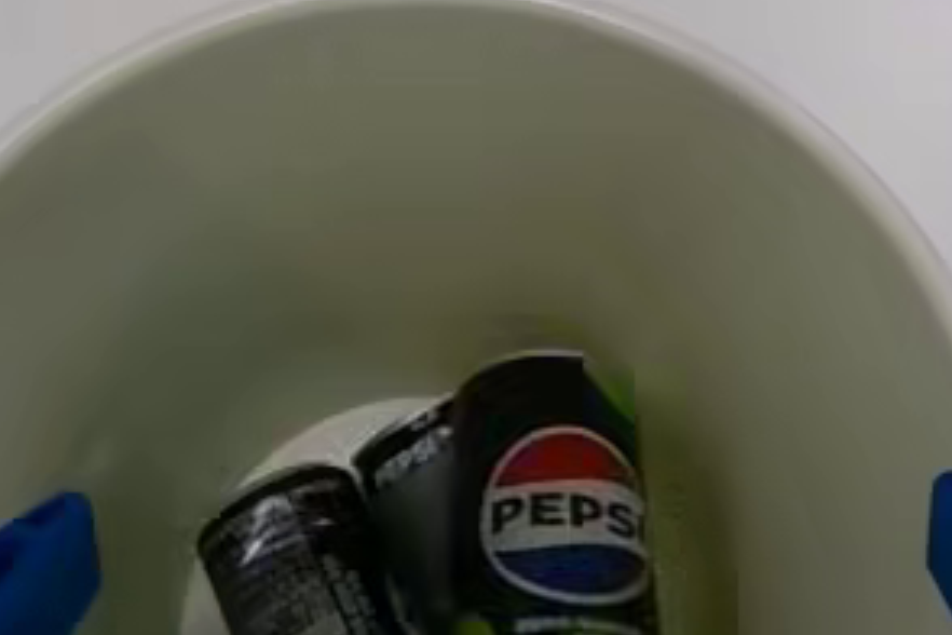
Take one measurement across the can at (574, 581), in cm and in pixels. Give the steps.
Real size ≈ 4.7 cm
Edges: (454, 581), (652, 581)
Size in the image = 652 - 454 = 198 px
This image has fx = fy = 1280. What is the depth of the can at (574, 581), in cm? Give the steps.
Depth = focal length * real size / size in the image = 1280 * 4.7 / 198 = 30.4 cm
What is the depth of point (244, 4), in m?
0.24
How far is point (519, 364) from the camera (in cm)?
33.2
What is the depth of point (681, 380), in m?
0.32
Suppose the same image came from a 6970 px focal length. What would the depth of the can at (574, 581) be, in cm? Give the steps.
Depth = focal length * real size / size in the image = 6970 * 4.7 / 198 = 165.4 cm
